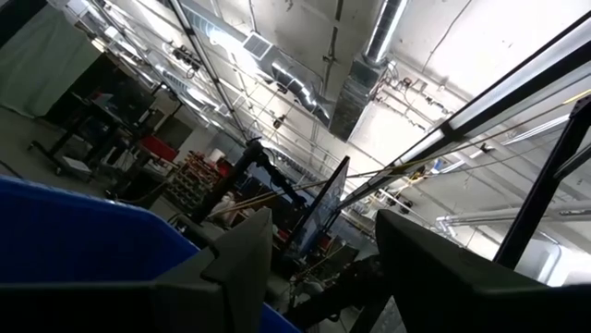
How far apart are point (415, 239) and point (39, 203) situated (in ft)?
1.488

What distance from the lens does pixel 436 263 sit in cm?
6.8

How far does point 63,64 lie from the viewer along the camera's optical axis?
4.197m

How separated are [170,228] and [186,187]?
4.263 m

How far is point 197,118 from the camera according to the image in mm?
4804

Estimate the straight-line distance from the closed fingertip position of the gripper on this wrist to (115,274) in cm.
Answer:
59.2

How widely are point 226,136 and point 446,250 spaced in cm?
499.4

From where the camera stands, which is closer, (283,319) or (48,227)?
(48,227)

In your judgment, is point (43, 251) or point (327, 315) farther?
point (327, 315)

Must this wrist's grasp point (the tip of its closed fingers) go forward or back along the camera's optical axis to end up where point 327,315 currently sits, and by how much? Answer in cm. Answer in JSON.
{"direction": "forward", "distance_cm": 50.6}

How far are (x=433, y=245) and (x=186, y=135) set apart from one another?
16.442 feet

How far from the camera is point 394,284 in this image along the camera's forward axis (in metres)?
0.090

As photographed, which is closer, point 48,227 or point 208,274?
point 208,274

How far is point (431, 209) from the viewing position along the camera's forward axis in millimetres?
4198

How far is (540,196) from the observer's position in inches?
21.93

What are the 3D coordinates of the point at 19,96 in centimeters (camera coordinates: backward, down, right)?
(-396.7, -95.8, -372.9)

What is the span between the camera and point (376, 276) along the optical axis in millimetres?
563

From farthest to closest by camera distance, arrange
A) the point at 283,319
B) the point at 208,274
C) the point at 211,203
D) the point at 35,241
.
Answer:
the point at 211,203 > the point at 283,319 > the point at 35,241 > the point at 208,274

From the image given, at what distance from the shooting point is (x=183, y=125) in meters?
4.734

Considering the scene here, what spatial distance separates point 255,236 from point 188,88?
16.770ft

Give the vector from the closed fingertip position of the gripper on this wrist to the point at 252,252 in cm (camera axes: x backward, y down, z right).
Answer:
(3.4, 0.2, -2.2)

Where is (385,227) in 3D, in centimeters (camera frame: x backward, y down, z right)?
(-9.6, 1.9, 2.8)

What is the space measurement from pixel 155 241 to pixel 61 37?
16.894 ft

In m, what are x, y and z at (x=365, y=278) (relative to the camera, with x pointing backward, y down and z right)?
(-0.571, 0.211, 0.128)

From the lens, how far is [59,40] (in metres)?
4.184

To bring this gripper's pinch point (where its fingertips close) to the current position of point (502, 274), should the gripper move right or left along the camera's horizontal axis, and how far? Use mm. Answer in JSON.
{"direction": "right", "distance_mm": 32}

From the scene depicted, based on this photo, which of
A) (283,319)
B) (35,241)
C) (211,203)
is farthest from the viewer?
(211,203)
